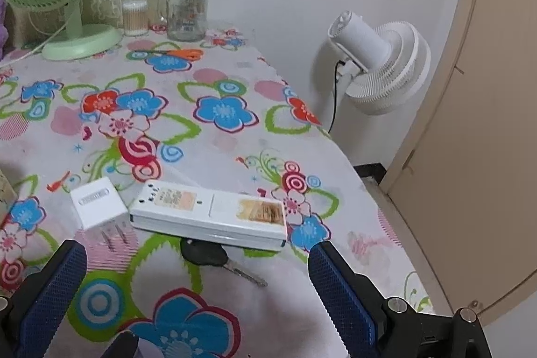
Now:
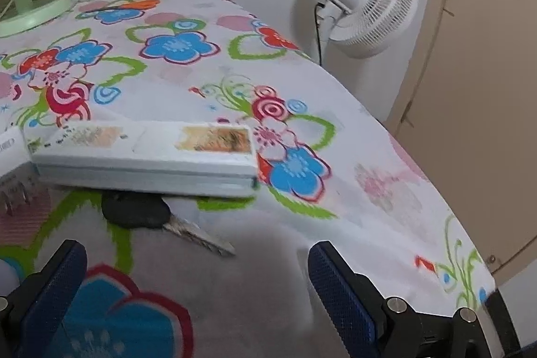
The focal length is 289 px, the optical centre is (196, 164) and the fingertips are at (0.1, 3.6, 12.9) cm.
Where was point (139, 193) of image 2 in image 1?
[206, 241]
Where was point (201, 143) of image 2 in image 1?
[253, 215]
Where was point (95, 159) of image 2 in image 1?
[180, 218]
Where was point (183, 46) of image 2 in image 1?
[228, 113]
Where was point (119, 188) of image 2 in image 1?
[192, 237]
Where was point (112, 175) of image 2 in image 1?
[189, 229]
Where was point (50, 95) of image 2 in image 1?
[122, 146]
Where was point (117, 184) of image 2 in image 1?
[192, 234]
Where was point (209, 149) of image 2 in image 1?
[258, 220]
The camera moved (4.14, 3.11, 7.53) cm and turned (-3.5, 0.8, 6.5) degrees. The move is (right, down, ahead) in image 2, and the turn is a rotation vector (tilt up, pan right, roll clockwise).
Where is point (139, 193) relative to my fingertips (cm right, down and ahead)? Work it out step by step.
In image 1: (206, 241)
Lens distortion: small
With the camera's turn undone = (206, 241) rotated by (3.5, -0.8, -6.5) degrees = (209, 221)
Shift in x = 209 - 139 = 70 px
Pixels from centre = 209 - 196 = 13 px
Depth = (focal length · move right - pixels from centre · move ahead) / shift = (289 · 4.14 - 13 · 7.53) / 70 = (1196.46 - 97.89) / 70 = 1098.57 / 70 = 15.7 cm
Right of the camera = (x - centre x) · depth / focal length = (139 - 196) · 15.7 / 289 = -3.1 cm
Down from the camera = (y - centre y) · depth / focal length = (193 - 164) · 15.7 / 289 = 1.6 cm
From the fingertips = (right, down, depth) - fingertips = (-3.1, 1.6, 15.7) - (0.1, 3.6, 12.9) = (-3.2, -2.0, 2.8) cm
Is that point where the fingertips would close? no
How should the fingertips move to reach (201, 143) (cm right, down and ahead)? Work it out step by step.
In image 1: (253, 215)
Lens distortion: small
With the camera's turn undone = (253, 215) rotated by (3.5, -0.8, -6.5) degrees = (253, 190)
Shift in x = 253 - 201 = 52 px
Pixels from centre = 253 - 196 = 57 px
Depth = (focal length · move right - pixels from centre · move ahead) / shift = (289 · 4.14 - 57 · 7.53) / 52 = (1196.46 - 429.21) / 52 = 767.25 / 52 = 14.8 cm
Right of the camera = (x - centre x) · depth / focal length = (201 - 196) · 14.8 / 289 = 0.3 cm
Down from the camera = (y - centre y) · depth / focal length = (143 - 164) · 14.8 / 289 = -1.1 cm
From the fingertips = (right, down, depth) - fingertips = (0.3, -1.1, 14.8) - (0.1, 3.6, 12.9) = (0.2, -4.7, 1.9) cm
Is that point where the fingertips would close? no
